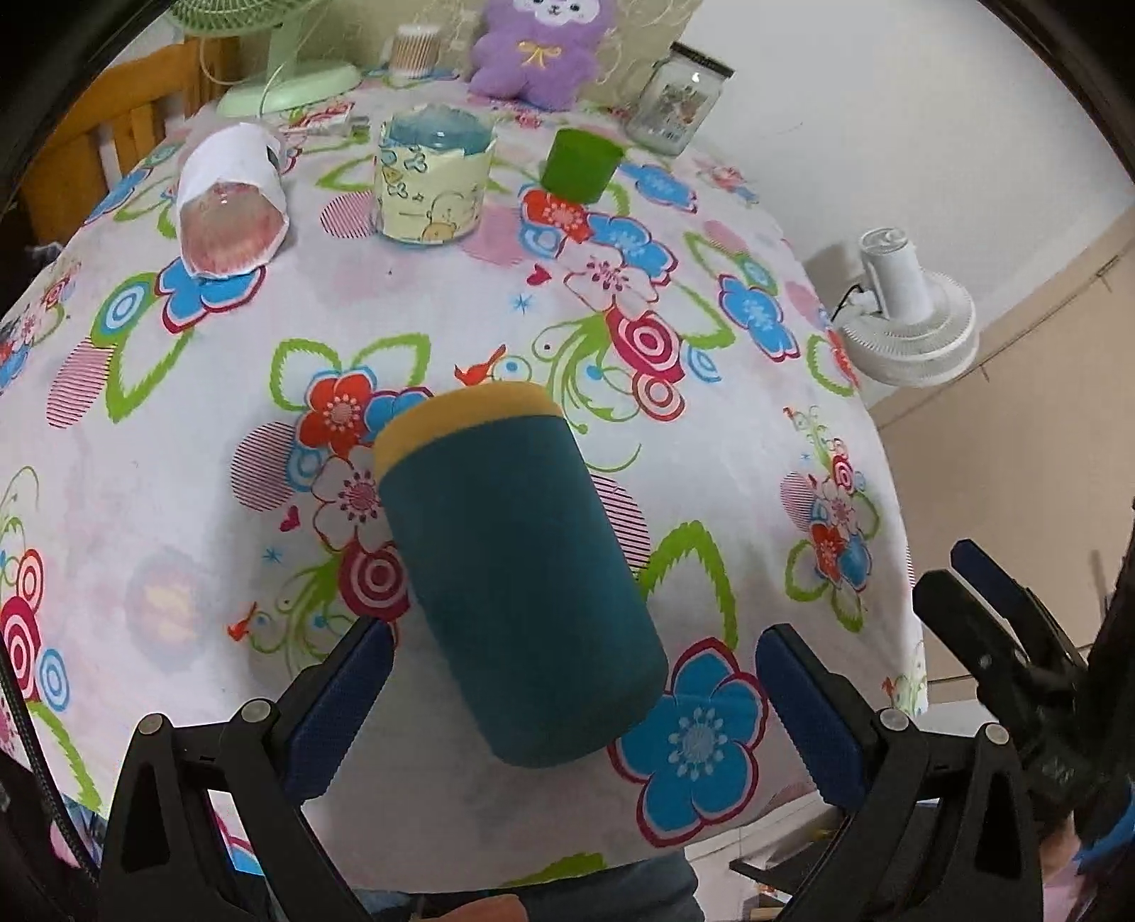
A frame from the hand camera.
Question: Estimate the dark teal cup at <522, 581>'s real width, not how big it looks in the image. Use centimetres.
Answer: 5.8 cm

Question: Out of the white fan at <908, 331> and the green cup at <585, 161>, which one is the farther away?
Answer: The white fan

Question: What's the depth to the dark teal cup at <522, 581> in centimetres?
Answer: 10.4 cm

